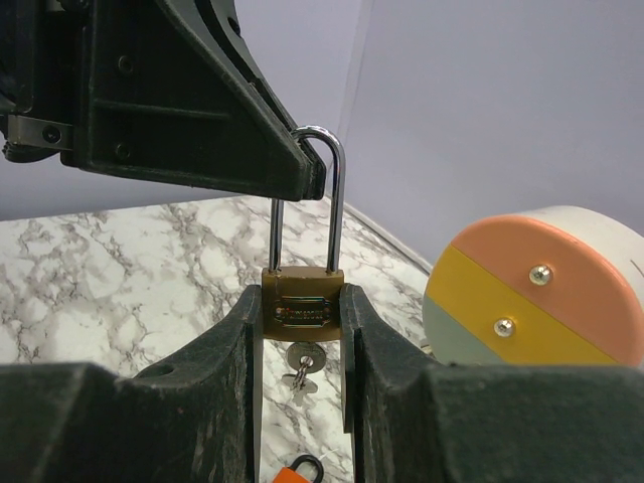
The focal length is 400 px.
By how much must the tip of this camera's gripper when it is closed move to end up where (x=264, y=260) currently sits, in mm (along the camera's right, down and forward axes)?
(-93, 10, 514)

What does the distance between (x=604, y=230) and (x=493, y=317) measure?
0.156 metres

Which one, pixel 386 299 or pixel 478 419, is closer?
pixel 478 419

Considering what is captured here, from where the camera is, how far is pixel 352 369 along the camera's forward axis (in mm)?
80

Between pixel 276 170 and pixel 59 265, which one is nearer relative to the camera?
pixel 276 170

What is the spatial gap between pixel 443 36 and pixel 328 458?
2.239ft

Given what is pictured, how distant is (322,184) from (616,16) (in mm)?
591

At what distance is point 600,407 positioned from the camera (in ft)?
0.106

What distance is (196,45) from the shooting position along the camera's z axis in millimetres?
126

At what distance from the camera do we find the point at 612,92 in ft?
1.703

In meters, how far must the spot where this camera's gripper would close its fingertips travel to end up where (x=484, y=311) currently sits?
0.371

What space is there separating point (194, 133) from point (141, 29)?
4.3cm

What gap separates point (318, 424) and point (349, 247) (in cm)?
39.0

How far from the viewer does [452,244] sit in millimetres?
486

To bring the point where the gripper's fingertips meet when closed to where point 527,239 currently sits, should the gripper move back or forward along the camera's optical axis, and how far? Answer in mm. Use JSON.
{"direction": "forward", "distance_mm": 264}

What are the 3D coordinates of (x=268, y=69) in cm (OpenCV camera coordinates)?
(-10.6, -33.1, 75.2)

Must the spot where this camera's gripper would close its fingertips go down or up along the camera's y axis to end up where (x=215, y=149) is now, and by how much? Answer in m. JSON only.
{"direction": "up", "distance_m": 0.050}

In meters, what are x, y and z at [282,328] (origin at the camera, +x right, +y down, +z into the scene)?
(-0.015, 0.030, 0.140)

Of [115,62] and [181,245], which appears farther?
[181,245]

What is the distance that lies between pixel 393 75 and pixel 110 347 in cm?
68.2

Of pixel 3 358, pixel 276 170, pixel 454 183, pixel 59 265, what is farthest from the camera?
pixel 454 183

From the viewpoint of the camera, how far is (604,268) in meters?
0.366

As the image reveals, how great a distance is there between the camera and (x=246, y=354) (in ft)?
0.296

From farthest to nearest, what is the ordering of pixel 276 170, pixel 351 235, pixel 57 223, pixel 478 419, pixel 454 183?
1. pixel 351 235
2. pixel 454 183
3. pixel 57 223
4. pixel 276 170
5. pixel 478 419

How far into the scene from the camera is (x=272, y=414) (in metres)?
0.430

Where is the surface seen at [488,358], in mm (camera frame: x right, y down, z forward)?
(194, 136, 464)

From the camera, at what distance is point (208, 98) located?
0.131 meters
